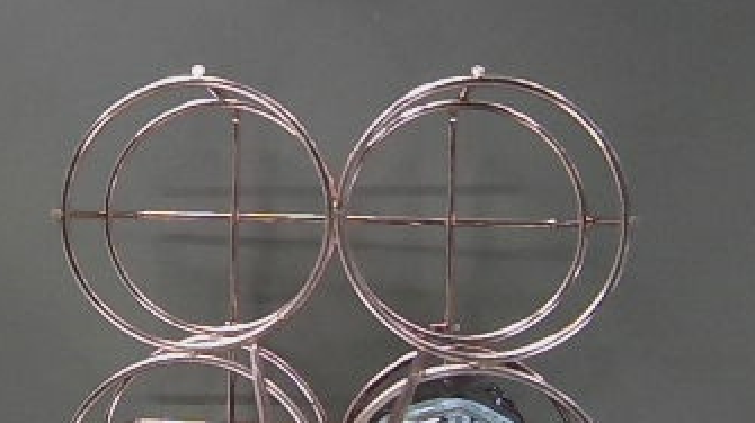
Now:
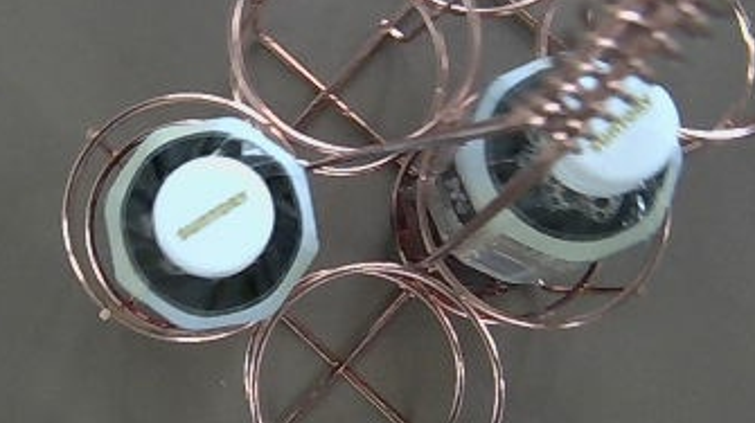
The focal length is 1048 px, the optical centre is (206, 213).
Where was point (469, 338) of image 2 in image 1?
out of view
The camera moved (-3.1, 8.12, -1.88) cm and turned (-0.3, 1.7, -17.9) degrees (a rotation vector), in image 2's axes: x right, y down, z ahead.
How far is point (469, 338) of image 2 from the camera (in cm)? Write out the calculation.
Same point in image 1: out of view, so can't triangulate
Depth by eye: about 46.3 cm
